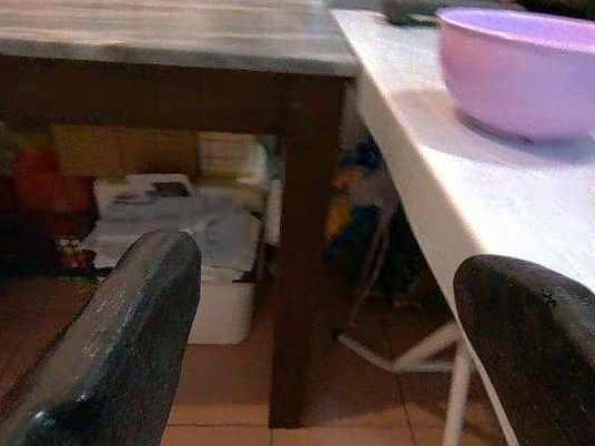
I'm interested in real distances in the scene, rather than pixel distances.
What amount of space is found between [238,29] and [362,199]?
437mm

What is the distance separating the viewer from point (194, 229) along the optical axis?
3.044 feet

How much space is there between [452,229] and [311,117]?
0.978ft

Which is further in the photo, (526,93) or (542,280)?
(526,93)

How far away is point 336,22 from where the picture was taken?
62.6cm

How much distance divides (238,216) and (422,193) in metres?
0.748

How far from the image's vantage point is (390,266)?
3.339 feet

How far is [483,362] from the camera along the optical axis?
9.2 centimetres

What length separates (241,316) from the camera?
3.189 ft

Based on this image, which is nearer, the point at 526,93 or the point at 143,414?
the point at 143,414

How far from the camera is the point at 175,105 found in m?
0.475

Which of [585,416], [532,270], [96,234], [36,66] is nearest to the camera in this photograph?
[585,416]

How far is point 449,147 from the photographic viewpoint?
0.279 meters

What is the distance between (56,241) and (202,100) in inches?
33.82

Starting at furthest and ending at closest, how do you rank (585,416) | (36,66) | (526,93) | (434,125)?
(36,66), (434,125), (526,93), (585,416)

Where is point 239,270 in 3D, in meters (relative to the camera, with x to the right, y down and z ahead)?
(-0.113, 0.092, 0.877)

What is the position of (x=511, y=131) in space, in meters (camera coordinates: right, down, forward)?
(0.136, -0.058, 0.284)

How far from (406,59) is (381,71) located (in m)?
0.068

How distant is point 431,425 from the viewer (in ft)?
2.943

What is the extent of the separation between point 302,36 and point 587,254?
40.6 cm

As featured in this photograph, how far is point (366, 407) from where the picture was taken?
3.016 ft

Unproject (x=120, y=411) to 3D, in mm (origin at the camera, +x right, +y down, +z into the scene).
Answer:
(-24, 26, 61)

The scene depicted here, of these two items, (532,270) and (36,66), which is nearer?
(532,270)
